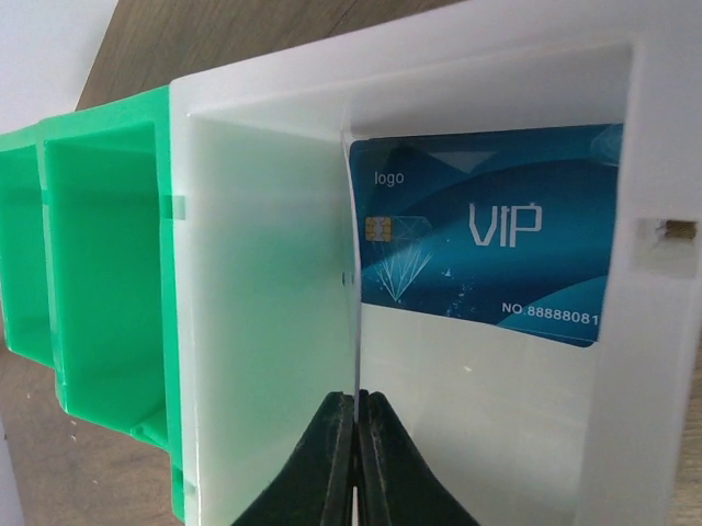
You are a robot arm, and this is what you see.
- the surface at [183, 312] observed depth: 126 mm
- the surface at [226, 434] observed depth: 137 mm
- the surface at [226, 53] observed depth: 228 mm
- the surface at [381, 324] observed depth: 175 mm
- the surface at [138, 277] observed depth: 227 mm
